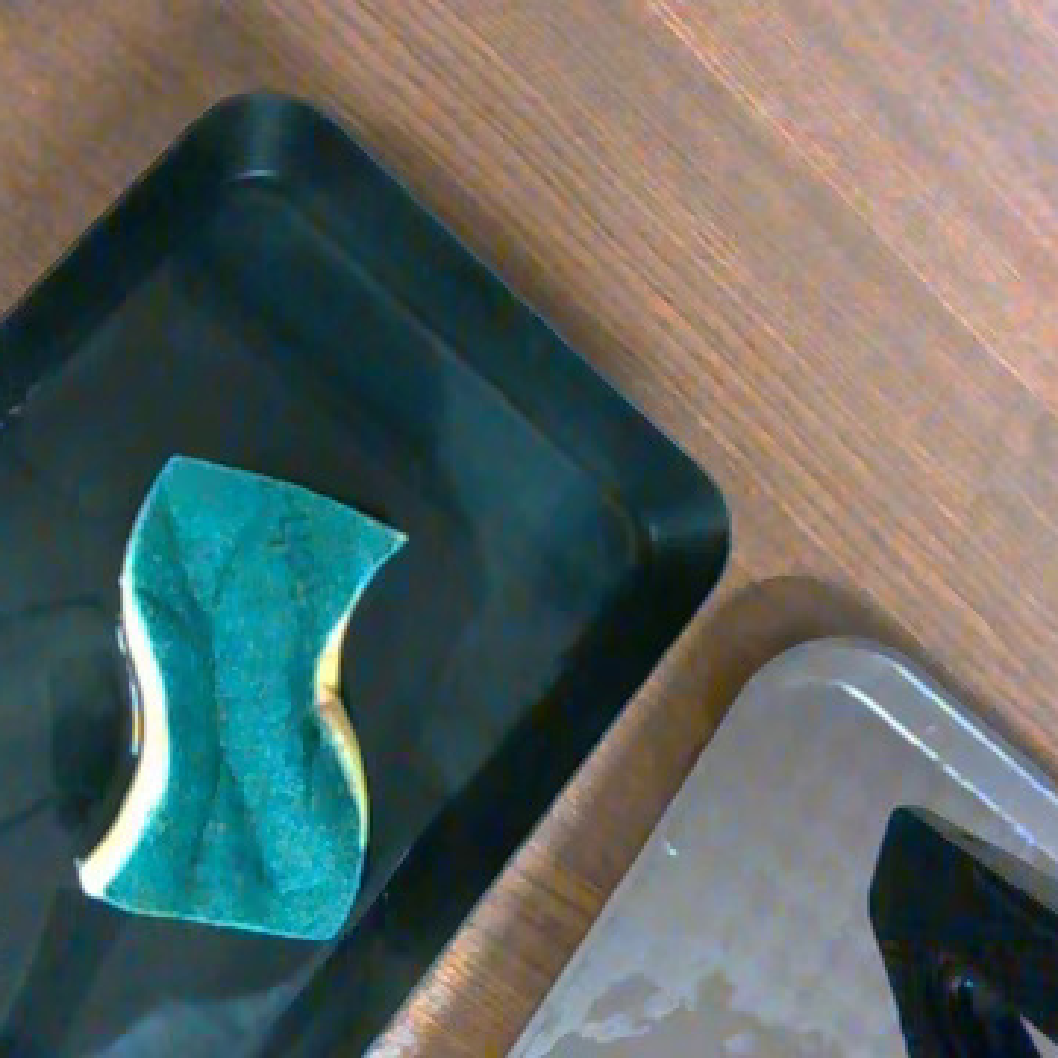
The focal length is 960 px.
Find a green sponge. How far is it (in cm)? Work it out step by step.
Position in the image: (227, 850)
Edges: (213, 922), (276, 483)
Span in pixels = √((276 − 213)² + (922 − 483)²) = 443 px
Real span ≈ 11.1 cm
Depth = focal length × real span ÷ span in pixels = 960 × 11.1 ÷ 443 = 24.1 cm
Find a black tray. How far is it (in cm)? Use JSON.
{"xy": [268, 327], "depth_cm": 28.7}
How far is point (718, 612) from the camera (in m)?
0.315
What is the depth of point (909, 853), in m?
0.093
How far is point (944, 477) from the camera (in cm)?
34.0
